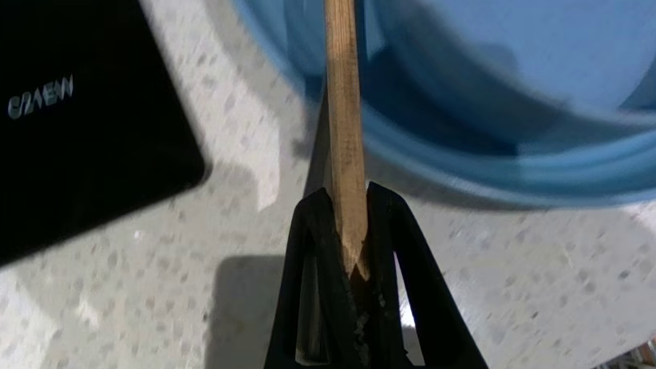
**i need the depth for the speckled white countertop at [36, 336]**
15.3 cm

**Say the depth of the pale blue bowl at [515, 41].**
16.8 cm

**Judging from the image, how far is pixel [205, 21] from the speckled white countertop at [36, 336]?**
11.5 cm

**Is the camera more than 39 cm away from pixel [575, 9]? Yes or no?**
no

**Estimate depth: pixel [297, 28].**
15.8 cm

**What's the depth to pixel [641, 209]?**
16.3 cm

